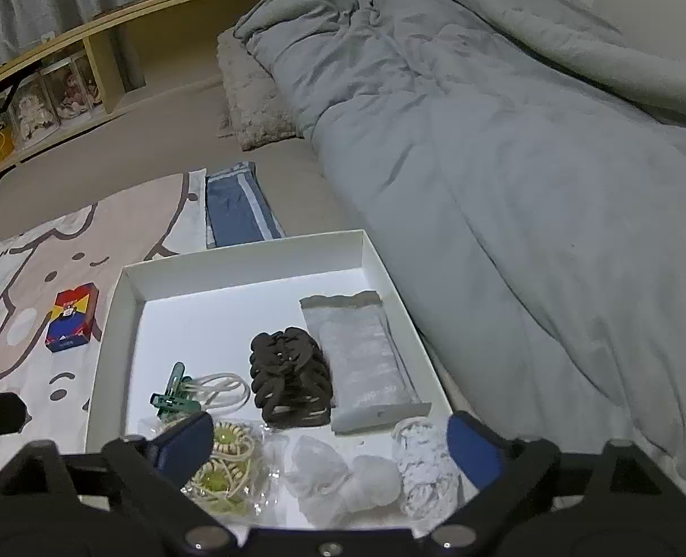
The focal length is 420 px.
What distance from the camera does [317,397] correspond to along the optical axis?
313 millimetres

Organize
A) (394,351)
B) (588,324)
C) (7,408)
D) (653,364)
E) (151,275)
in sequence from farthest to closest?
(151,275), (394,351), (588,324), (653,364), (7,408)

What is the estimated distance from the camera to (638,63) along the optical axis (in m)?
0.388

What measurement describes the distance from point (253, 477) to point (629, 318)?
269mm

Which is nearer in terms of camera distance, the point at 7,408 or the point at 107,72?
the point at 7,408

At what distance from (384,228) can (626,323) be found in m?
0.267

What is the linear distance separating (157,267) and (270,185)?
0.926ft

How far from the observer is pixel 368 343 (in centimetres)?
36.1

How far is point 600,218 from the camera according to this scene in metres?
0.251

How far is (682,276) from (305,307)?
1.077 feet

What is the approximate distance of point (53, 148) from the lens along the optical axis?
94.6 cm

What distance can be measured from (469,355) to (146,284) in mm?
337

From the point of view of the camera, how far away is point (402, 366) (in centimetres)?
34.4

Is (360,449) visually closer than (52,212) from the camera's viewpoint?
Yes

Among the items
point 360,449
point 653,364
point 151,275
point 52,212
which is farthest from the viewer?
point 52,212

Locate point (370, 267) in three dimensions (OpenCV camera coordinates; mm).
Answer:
(29, -12, 442)

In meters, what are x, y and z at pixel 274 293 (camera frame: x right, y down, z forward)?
(-0.073, 0.016, 0.443)

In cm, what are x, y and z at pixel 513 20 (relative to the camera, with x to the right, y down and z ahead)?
(26.3, -40.6, 52.3)

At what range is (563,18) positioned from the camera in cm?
55.4

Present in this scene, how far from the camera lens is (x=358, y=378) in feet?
1.105

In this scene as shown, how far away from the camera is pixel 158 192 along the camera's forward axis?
0.610 metres

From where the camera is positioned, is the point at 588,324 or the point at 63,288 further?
the point at 63,288

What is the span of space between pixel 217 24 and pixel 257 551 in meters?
1.439
